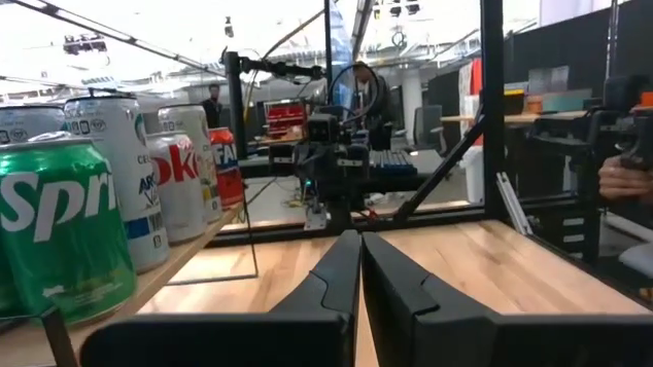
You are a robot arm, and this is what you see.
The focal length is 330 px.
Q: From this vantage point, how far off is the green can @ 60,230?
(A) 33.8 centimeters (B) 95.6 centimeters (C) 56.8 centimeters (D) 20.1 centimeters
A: (D) 20.1 centimeters
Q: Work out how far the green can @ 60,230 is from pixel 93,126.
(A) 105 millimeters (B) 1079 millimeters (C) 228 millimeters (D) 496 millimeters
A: (A) 105 millimeters
